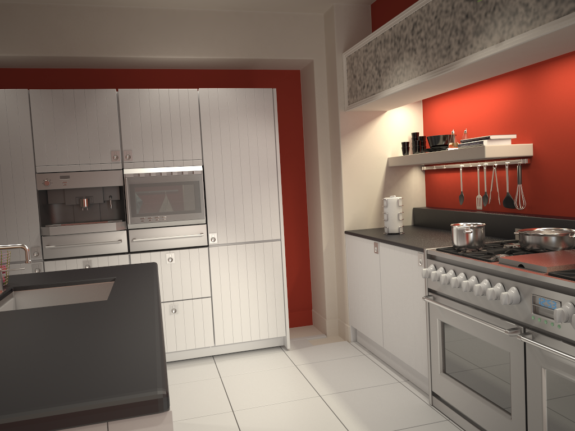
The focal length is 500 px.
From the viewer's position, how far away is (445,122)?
4276 millimetres

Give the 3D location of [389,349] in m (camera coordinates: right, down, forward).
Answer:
(0.77, 1.04, 3.75)

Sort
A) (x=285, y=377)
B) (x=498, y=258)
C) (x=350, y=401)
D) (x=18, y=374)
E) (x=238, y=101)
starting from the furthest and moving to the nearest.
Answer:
(x=238, y=101), (x=285, y=377), (x=350, y=401), (x=498, y=258), (x=18, y=374)

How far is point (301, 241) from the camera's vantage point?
5.09m

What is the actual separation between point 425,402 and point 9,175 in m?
3.36

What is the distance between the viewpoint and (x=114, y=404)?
110cm

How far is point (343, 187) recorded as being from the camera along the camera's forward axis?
14.6 feet

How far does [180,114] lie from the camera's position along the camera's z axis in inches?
158

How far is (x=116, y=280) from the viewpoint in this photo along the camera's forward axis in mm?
2512

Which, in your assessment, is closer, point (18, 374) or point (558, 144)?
point (18, 374)

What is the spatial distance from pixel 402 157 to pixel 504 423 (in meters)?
2.34

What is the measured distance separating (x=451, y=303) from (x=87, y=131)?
2896mm

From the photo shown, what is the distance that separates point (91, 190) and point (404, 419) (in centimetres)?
286

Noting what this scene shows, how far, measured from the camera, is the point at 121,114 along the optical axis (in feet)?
12.7

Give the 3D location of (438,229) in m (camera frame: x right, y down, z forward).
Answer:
(1.27, 0.14, 4.18)

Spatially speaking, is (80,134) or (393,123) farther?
(393,123)

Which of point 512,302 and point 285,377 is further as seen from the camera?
point 285,377

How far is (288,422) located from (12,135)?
284cm

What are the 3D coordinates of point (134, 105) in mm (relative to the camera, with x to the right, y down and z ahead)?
(-1200, -838, 3907)

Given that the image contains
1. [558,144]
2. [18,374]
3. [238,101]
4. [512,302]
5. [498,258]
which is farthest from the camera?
[238,101]

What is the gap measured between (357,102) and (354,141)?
1.34ft

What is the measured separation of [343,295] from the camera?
15.0 ft

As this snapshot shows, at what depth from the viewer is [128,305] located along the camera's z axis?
6.46 ft
